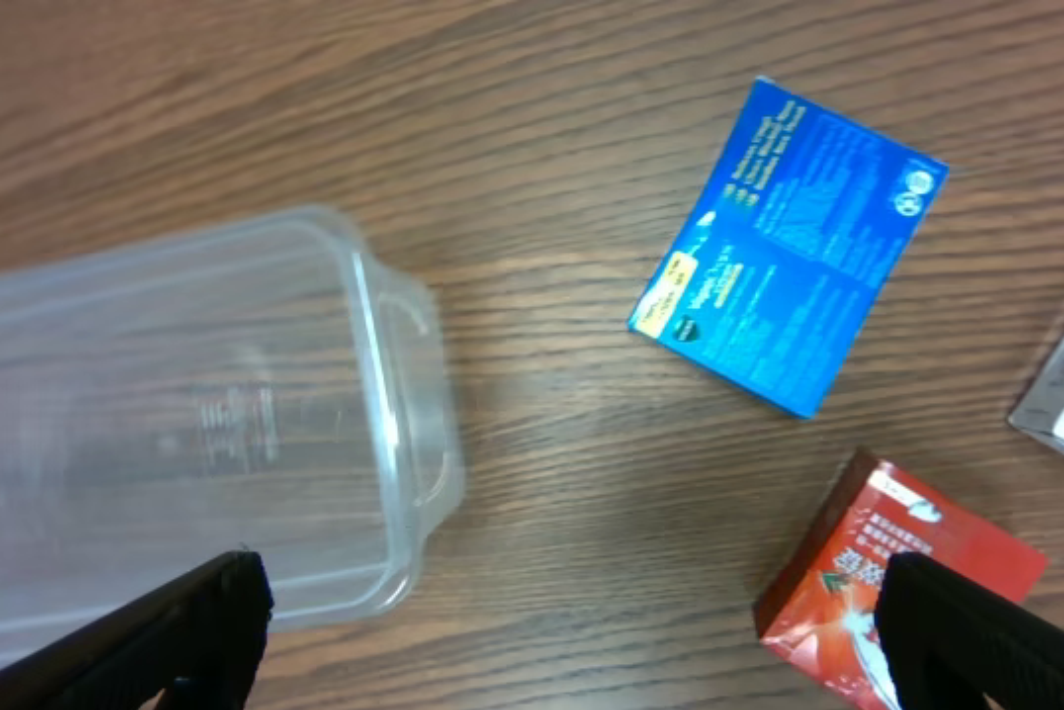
If this photo were flipped top-to-bottom, on which side of centre would the red box at <883, 515> be: left or right? Answer: Right.
Pulling the blue box at <817, 196> to centre it in the picture: is the trailing edge its right or left side? Answer: Right.
